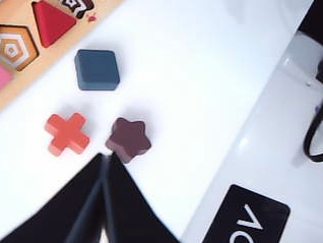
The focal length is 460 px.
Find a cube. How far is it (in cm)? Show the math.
Pixel: (98, 70)
Opposite edges: (75, 70), (118, 70)
Apparent size = 118 - 75 = 43 px
True size: about 3.4 cm
Depth = focal length * true size / apparent size = 460 * 3.4 / 43 = 36.4 cm
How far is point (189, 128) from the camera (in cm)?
37.5
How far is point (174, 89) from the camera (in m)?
0.388
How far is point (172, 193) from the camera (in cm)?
34.2
